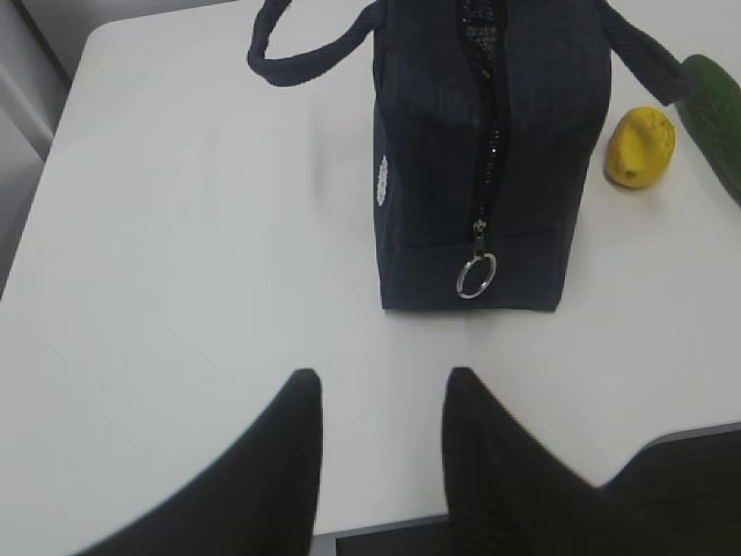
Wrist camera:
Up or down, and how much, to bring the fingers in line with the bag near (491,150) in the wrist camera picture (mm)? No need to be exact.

25 up

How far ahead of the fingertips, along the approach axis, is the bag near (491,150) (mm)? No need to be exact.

184

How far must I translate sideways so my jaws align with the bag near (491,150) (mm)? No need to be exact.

56 right

